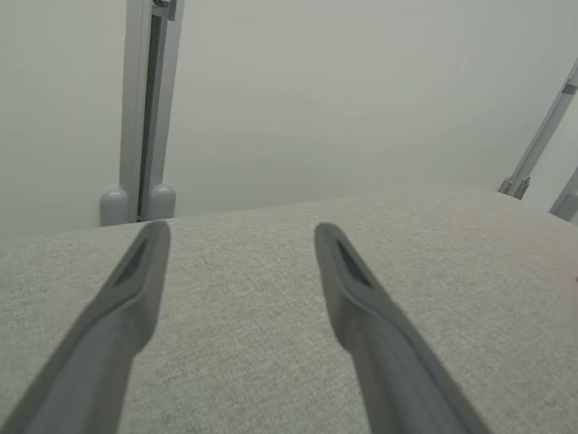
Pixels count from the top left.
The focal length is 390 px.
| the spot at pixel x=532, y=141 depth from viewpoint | 111.3 cm. |
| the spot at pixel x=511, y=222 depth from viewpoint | 41.7 cm. |
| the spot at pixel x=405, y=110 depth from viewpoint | 76.6 cm. |
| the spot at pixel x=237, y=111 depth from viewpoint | 56.3 cm. |
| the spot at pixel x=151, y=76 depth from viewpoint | 47.4 cm. |
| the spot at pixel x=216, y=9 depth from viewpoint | 46.9 cm. |
